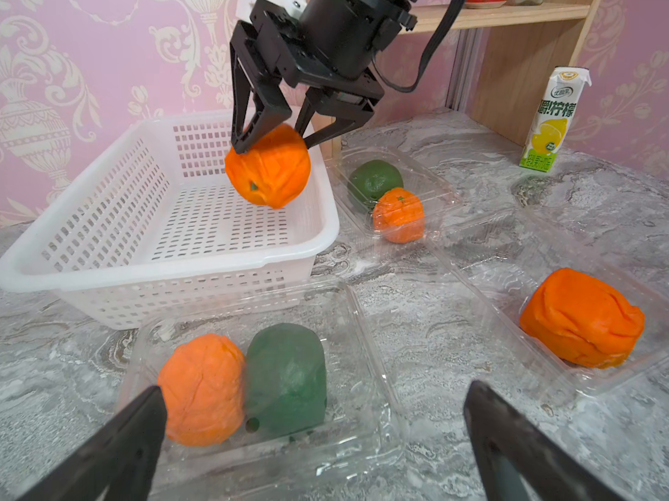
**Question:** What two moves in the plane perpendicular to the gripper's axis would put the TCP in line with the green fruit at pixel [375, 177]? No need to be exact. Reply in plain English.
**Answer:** The sideways and vertical offset from the gripper's axis to the green fruit at pixel [375, 177] is 8 cm to the right and 4 cm down.

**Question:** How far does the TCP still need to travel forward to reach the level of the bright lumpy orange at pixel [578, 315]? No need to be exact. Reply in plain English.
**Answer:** Approximately 12 cm.

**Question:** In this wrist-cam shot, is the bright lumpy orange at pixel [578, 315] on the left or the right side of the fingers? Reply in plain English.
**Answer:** Easy: right.

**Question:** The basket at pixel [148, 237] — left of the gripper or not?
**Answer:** yep

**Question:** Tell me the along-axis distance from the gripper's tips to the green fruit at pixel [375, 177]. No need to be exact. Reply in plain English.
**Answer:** That'd be 33 cm.

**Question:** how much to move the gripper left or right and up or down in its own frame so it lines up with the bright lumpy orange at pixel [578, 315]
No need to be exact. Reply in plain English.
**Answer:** To line the gripper up with the bright lumpy orange at pixel [578, 315] in its own frame, it should move 20 cm to the right and 7 cm down.

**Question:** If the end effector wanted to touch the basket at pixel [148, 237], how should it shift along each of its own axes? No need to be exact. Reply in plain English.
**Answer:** The TCP reaches the basket at pixel [148, 237] after a tool-frame translation of 22 cm to the left, 11 cm down and 29 cm forward.

